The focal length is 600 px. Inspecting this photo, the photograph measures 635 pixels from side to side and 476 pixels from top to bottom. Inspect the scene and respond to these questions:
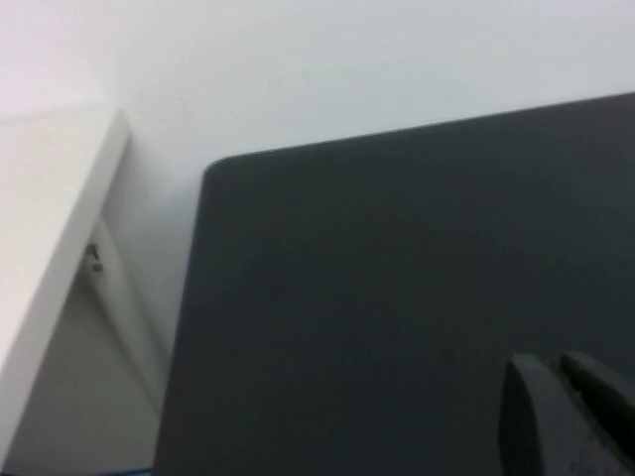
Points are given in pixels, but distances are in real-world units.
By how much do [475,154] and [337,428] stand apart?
1.123 ft

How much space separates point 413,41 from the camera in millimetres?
603

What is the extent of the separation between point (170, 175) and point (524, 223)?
0.381 metres

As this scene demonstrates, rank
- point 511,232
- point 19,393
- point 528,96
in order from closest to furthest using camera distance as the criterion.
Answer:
point 19,393
point 511,232
point 528,96

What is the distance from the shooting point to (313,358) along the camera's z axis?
0.421 metres

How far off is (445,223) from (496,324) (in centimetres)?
12.3

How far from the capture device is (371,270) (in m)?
0.486

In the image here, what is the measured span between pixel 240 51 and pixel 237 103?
0.055 m

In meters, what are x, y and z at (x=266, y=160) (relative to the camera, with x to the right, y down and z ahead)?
(-0.057, -0.090, 0.647)

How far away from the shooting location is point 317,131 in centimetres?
65.4

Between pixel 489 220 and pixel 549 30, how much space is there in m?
0.229

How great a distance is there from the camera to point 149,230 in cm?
71.7

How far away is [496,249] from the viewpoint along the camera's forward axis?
48.9 centimetres

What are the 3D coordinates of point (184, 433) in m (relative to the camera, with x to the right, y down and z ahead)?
(-0.086, 0.121, 0.385)

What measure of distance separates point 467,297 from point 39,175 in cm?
38.9

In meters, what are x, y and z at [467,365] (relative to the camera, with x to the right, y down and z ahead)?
(0.098, 0.081, 0.400)

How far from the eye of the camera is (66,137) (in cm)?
60.0

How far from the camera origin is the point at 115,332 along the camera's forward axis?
0.787m

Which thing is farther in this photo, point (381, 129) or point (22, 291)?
point (381, 129)

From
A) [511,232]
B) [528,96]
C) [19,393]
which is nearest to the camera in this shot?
[19,393]

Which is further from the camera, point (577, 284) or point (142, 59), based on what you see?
point (142, 59)

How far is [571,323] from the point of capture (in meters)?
0.419
